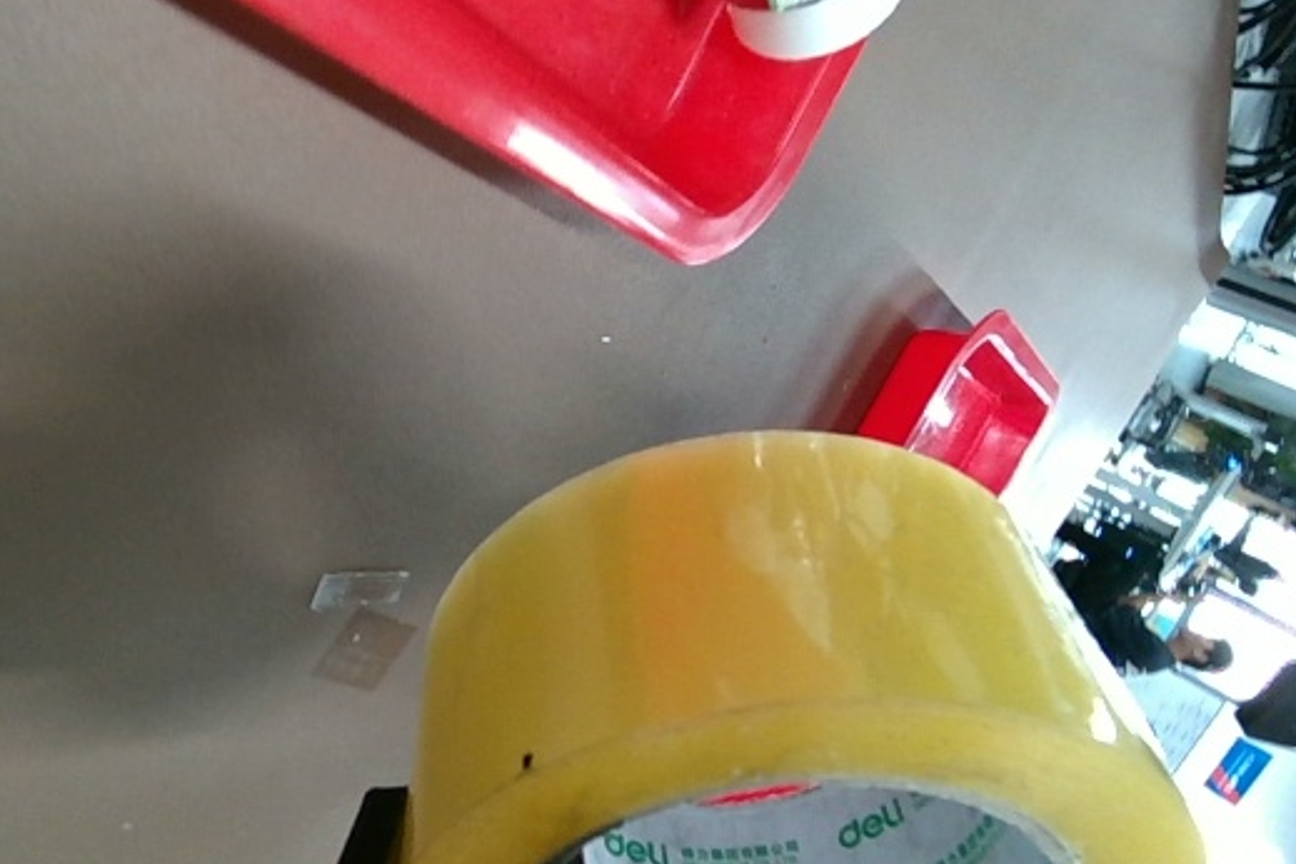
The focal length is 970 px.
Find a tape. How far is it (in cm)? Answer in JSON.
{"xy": [805, 630], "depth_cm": 10.5}
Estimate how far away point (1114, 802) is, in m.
0.109
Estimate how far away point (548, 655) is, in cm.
11.6
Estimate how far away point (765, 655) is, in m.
0.104
